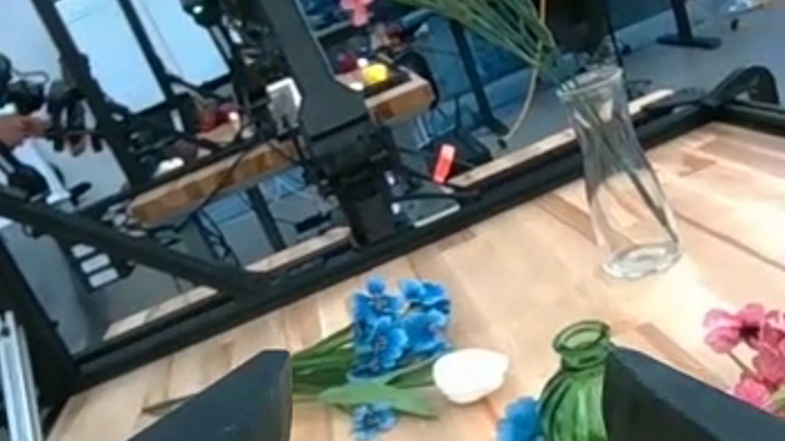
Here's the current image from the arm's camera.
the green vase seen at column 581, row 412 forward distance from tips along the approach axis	7.1 inches
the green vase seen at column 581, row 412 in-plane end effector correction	right: 2.7 inches / down: 4.7 inches
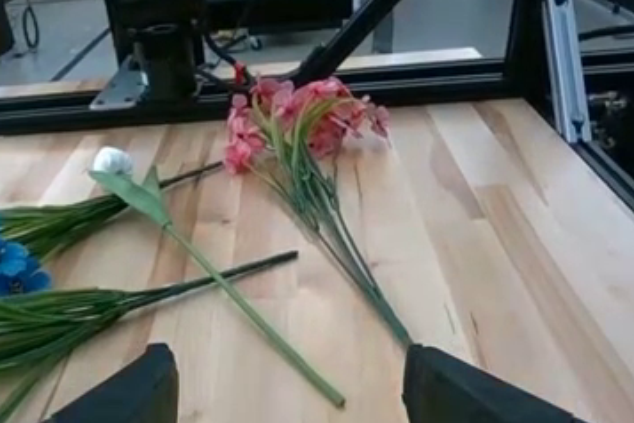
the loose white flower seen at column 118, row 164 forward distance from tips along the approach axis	14.8 inches
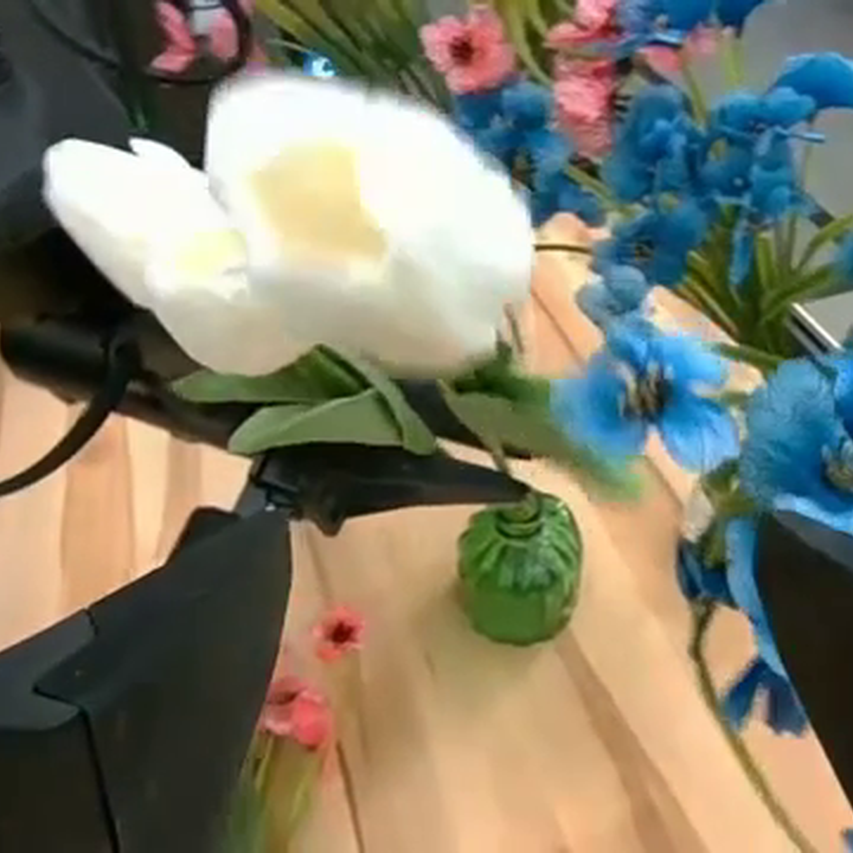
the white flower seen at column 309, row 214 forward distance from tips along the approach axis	2.6 inches
